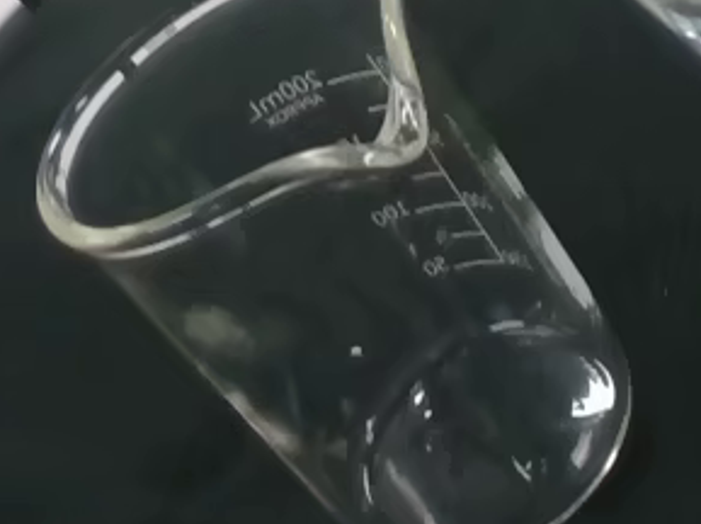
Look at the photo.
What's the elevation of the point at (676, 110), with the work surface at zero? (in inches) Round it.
0 inches.
